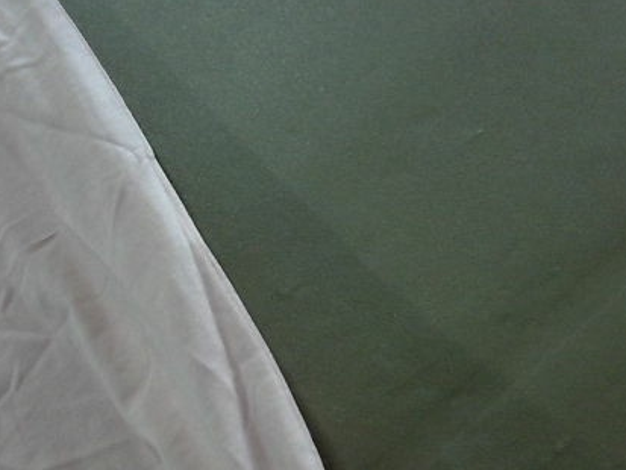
> How far is the point at (61,426) from where the picture was taken?
A: 20.9 centimetres
B: 38.3 centimetres
A
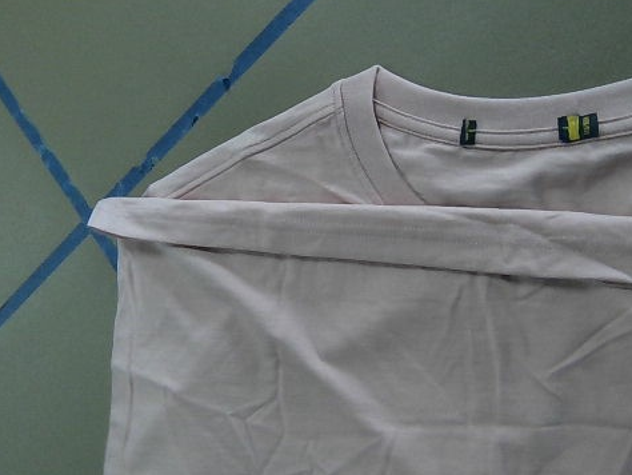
> How far is the point at (199,183) from where the picture was taken?
A: 55.3 centimetres
B: 36.2 centimetres
B
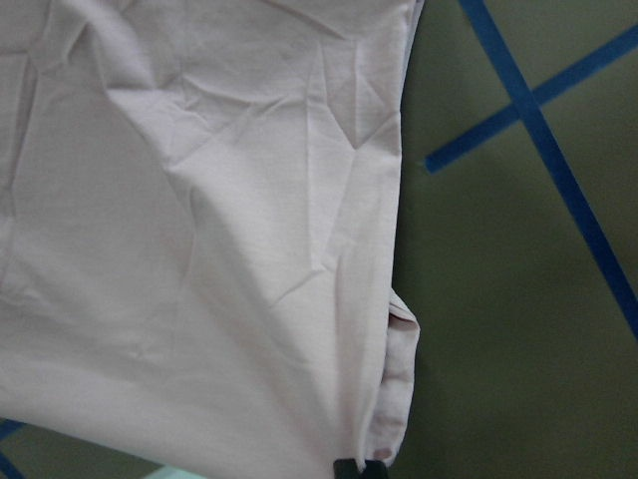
> How far is the point at (86,450) from where the picture was taken?
A: 30.3 centimetres
B: 57.7 centimetres
A
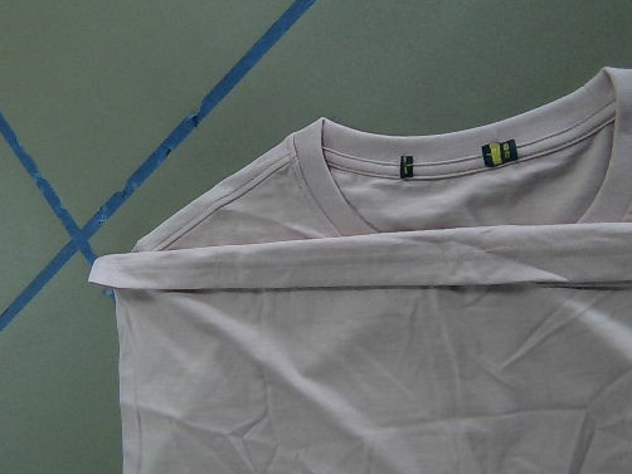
> How far is the point at (106,247) from where the picture was taken?
A: 40.9 centimetres
B: 189.6 centimetres
C: 88.0 centimetres
A
